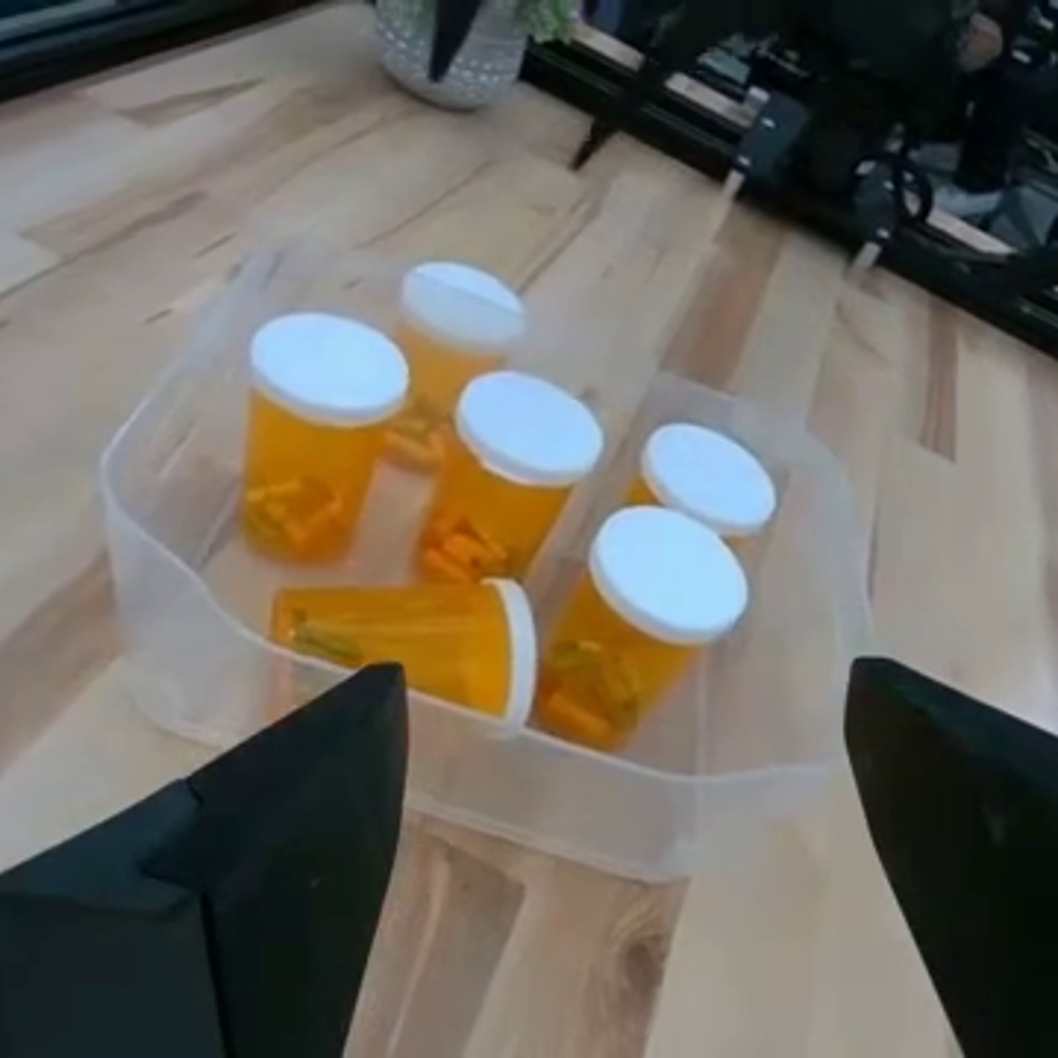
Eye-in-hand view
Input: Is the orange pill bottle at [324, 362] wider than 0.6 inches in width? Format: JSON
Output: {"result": true}
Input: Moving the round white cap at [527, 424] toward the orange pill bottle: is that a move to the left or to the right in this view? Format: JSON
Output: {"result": "left"}
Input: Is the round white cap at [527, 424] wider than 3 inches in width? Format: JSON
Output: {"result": false}
